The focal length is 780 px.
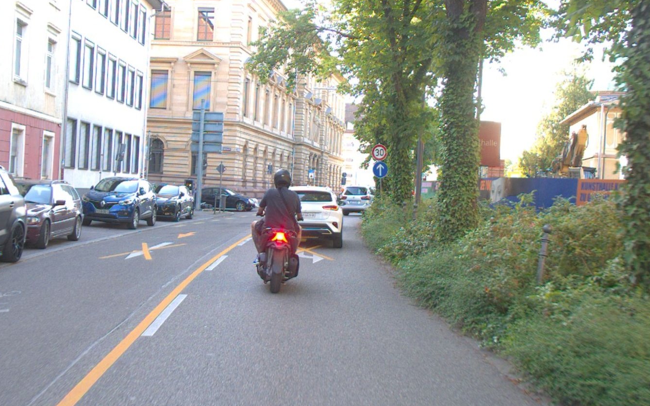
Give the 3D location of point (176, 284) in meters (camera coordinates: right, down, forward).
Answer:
(-2.20, 1.16, 11.54)

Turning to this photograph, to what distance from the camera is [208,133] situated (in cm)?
4363

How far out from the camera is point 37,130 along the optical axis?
28552mm

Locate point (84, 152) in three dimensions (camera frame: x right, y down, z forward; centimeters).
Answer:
(-1086, -217, 3480)

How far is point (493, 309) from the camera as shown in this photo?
27.1 ft

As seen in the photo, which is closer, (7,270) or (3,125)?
(7,270)

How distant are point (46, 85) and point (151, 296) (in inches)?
849

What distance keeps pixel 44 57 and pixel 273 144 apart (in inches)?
1596

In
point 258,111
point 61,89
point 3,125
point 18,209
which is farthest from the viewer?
point 258,111

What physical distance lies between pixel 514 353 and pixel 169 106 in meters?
52.6

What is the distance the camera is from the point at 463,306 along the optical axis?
8.42 meters

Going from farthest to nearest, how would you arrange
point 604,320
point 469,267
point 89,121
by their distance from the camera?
point 89,121, point 469,267, point 604,320

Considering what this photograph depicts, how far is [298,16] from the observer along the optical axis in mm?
27758

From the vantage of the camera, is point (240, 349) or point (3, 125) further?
point (3, 125)

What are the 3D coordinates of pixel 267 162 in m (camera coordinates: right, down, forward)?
(-4.93, -3.33, 67.39)

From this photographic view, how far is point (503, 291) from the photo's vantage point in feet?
26.0

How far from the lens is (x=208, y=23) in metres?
65.3

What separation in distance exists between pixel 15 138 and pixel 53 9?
226 inches

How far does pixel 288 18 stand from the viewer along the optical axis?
27.0 meters

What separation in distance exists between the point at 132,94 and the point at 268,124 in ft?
83.3

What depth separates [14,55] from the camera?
25.7 metres

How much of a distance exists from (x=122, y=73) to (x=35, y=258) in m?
27.0

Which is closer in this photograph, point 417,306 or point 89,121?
point 417,306
